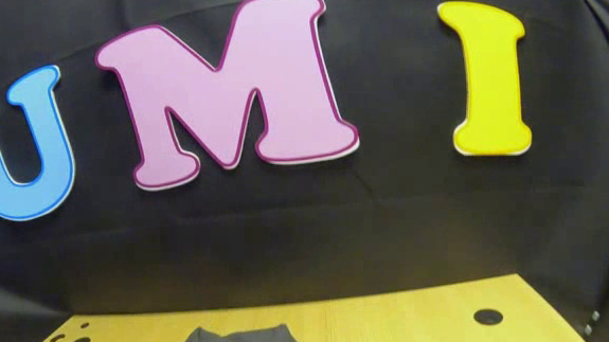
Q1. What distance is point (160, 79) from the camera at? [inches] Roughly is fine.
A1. Approximately 19 in.

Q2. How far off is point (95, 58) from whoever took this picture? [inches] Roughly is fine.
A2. The camera is 18 in from point (95, 58).

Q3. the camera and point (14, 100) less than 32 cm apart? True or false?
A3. False.

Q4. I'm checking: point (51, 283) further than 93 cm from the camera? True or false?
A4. False.

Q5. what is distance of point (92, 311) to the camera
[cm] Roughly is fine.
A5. I'd estimate 63 cm.

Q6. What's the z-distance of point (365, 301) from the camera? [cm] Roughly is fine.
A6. It's about 61 cm away.

